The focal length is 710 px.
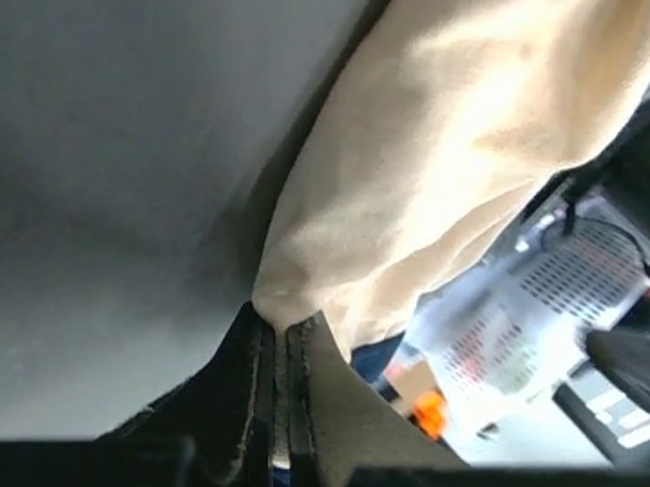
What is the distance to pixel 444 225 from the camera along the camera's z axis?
0.13 meters

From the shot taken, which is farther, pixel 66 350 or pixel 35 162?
pixel 66 350

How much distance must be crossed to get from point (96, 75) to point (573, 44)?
0.211 feet

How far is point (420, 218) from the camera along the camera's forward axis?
11.8cm

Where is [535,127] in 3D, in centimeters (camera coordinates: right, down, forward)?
(3.2, -1.8, 11.0)

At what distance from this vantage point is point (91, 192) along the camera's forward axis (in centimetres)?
8.4

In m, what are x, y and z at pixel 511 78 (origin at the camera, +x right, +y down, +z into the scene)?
(0.026, -0.023, 0.101)

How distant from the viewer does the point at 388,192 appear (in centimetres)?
11.0

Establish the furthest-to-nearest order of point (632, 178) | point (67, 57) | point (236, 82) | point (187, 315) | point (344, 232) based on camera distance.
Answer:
point (632, 178) → point (187, 315) → point (344, 232) → point (236, 82) → point (67, 57)

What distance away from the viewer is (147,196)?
0.312ft

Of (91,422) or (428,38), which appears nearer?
(428,38)

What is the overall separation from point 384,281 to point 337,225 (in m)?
0.04

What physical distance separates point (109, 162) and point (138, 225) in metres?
0.02

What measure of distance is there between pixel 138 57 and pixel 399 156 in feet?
0.15

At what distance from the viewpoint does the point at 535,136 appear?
111 millimetres

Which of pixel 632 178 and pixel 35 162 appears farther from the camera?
pixel 632 178

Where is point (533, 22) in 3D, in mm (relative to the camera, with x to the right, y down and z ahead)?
(27, -29, 93)

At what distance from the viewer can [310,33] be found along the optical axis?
91mm

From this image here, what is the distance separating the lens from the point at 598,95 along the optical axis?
0.332ft

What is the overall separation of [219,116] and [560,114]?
0.05 meters

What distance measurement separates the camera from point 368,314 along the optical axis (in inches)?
6.37

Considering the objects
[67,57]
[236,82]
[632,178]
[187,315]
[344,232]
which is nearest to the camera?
[67,57]

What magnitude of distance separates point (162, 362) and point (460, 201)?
0.08 metres
